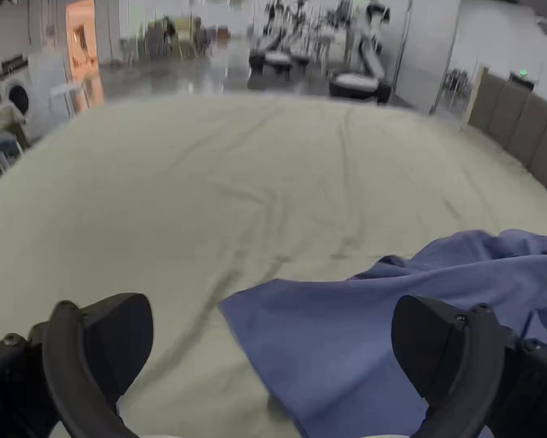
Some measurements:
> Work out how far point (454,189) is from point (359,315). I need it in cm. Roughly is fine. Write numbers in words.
Forty-three centimetres
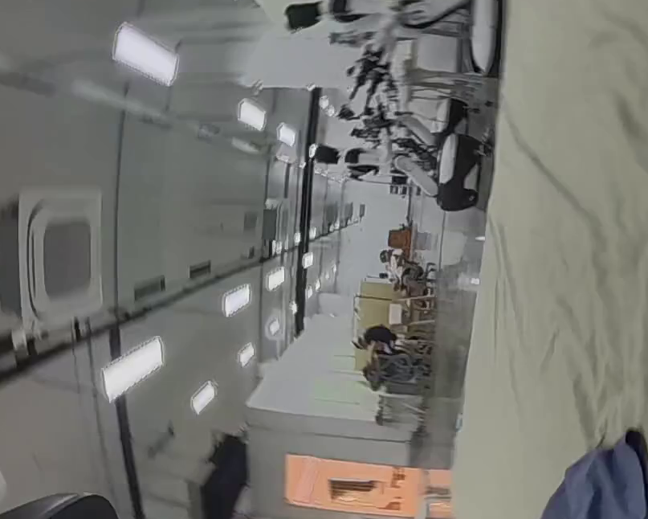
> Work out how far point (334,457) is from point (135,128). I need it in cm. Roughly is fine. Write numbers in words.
Six hundred seventy centimetres
